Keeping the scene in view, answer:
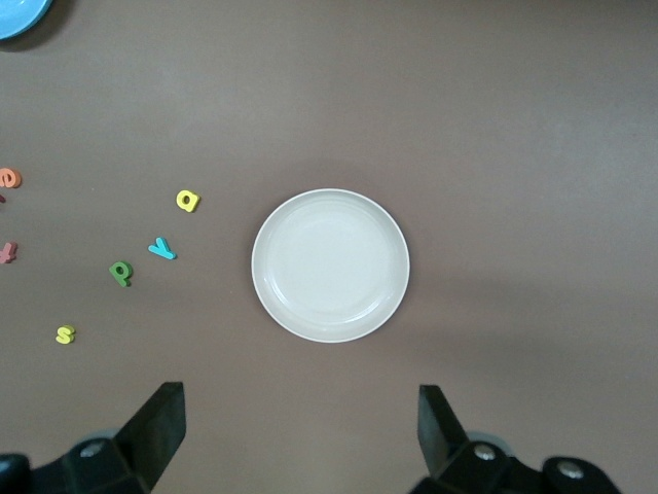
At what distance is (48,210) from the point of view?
1.748 ft

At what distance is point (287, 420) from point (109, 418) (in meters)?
0.267

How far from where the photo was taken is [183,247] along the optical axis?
20.99 inches

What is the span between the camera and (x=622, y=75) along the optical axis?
46.9 cm

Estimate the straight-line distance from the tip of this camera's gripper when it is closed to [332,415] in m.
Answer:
0.440

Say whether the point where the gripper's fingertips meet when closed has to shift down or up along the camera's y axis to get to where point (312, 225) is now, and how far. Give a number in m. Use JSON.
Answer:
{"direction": "up", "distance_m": 0.089}

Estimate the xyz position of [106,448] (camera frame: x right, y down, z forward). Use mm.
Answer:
(-60, 54, 106)

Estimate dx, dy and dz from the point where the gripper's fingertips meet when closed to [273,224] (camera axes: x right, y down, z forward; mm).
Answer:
(-62, -90, 339)

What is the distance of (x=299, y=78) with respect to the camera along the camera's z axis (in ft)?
1.597

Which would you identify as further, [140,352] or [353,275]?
[140,352]

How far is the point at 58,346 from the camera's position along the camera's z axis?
0.569 meters

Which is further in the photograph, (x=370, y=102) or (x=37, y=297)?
(x=37, y=297)

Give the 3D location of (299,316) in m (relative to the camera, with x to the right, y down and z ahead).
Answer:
(-0.043, 0.090, 0.532)

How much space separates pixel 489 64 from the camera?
0.473 m

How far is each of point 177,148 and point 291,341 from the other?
0.296 m

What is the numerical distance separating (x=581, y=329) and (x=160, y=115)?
24.25 inches

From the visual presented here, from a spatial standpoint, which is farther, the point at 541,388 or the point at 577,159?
the point at 541,388

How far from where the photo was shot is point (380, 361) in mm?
548

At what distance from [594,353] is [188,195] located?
22.82 inches

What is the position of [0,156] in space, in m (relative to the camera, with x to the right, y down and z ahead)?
(-0.439, -0.122, 0.523)

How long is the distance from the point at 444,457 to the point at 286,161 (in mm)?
436

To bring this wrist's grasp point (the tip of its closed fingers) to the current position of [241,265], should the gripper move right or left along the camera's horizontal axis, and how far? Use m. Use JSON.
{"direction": "left", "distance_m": 0.110}

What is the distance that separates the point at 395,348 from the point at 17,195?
55.1 centimetres

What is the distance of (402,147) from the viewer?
49.6cm

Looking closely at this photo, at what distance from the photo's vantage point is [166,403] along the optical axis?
5.20 inches
